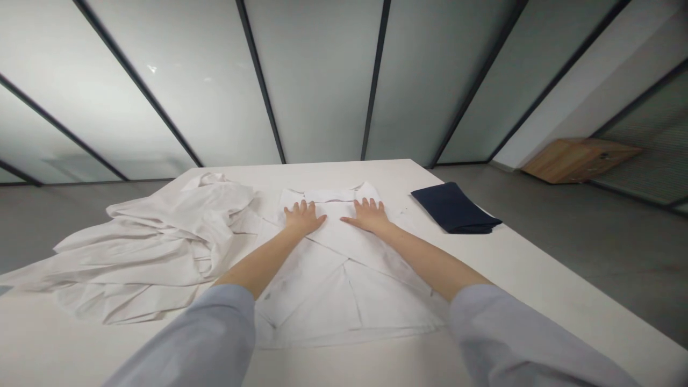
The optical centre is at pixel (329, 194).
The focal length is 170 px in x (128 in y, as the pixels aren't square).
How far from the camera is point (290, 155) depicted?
2.08m

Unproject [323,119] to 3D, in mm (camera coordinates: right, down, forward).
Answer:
(-63, -1035, 1737)

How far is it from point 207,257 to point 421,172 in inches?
35.04

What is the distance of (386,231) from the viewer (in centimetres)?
41.3

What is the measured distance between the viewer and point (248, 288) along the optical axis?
286 mm

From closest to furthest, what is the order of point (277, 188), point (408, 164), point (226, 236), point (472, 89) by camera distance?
point (226, 236), point (277, 188), point (408, 164), point (472, 89)

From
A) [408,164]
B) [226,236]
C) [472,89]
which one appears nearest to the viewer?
[226,236]

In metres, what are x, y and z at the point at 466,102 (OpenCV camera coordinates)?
(1.364, -1.219, 1.662)

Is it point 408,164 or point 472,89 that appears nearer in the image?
point 408,164

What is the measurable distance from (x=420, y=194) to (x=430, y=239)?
22.7 centimetres

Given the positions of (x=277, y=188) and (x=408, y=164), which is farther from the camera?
(x=408, y=164)

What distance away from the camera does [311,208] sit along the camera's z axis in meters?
0.52

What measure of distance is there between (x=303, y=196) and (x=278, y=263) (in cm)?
33.0

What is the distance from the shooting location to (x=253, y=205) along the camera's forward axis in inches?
23.37

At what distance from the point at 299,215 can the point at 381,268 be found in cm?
26.7

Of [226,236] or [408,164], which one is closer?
[226,236]

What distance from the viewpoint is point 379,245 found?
0.43 m

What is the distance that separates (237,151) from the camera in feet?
6.42

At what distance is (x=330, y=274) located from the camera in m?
0.36

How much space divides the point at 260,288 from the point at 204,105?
210.4 centimetres

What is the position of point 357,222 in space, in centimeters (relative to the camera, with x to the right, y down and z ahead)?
(8.3, 10.8, 49.0)

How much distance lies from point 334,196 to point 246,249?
0.35 m

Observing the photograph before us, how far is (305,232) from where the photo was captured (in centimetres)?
43.8
